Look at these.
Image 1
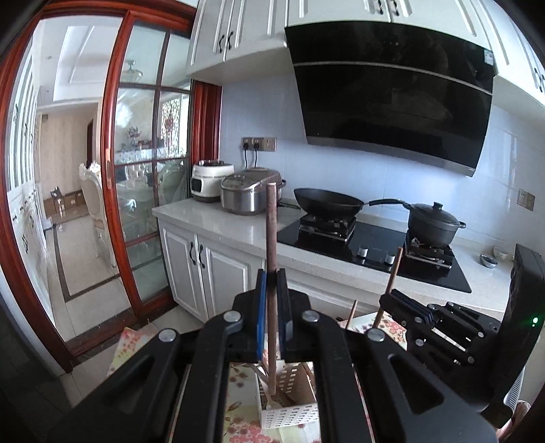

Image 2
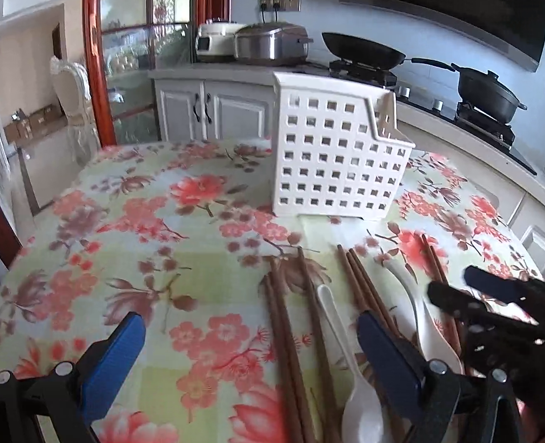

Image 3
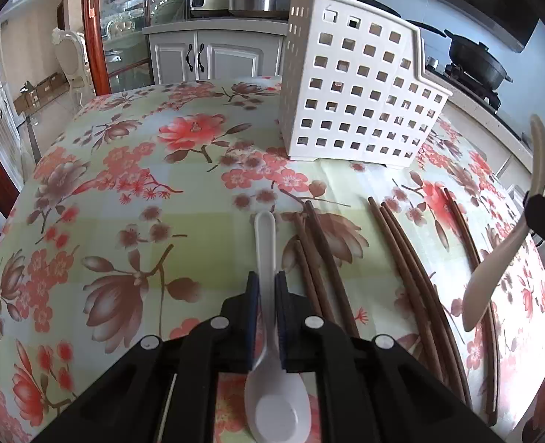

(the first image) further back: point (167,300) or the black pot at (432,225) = point (167,300)
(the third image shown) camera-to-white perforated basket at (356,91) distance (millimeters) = 149
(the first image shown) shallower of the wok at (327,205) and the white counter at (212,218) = wok
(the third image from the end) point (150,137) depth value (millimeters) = 1119
